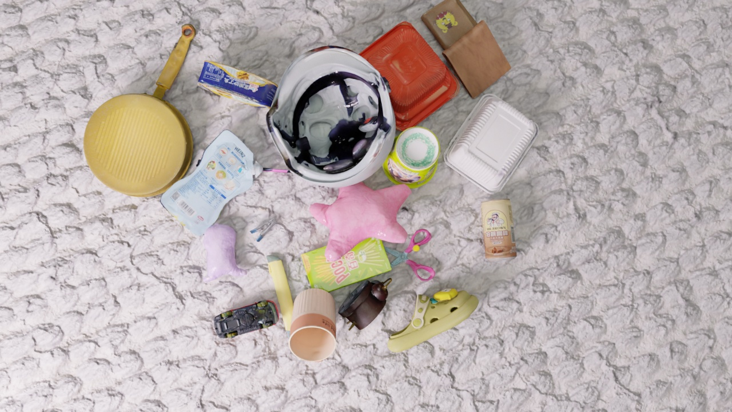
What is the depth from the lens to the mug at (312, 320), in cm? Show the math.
Opposite edges: (312, 288), (312, 361)
True size parallel to the image plane ~ 13.3 cm
Size in the image = 361 - 288 = 73 px
Focal length ~ 520 px
Distance = focal length * true size / size in the image = 520 * 13.3 / 73 = 94.7 cm
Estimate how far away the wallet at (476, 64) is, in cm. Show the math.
Opposite edges: (462, 36), (493, 83)
True size parallel to the image plane ~ 11.1 cm
Size in the image = sqrt((493 - 462)**2 + (83 - 36)**2) = 56 px
Distance = focal length * true size / size in the image = 520 * 11.1 / 56 = 103.1 cm
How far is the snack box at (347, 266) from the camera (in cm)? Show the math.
Opposite edges: (306, 275), (385, 249)
True size parallel to the image plane ~ 15.8 cm
Size in the image = sqrt((385 - 306)**2 + (275 - 249)**2) = 83 px
Distance = focal length * true size / size in the image = 520 * 15.8 / 83 = 99.0 cm
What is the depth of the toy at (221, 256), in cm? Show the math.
Opposite edges: (215, 224), (215, 279)
True size parallel to the image plane ~ 10.5 cm
Size in the image = 279 - 224 = 55 px
Distance = focal length * true size / size in the image = 520 * 10.5 / 55 = 99.3 cm
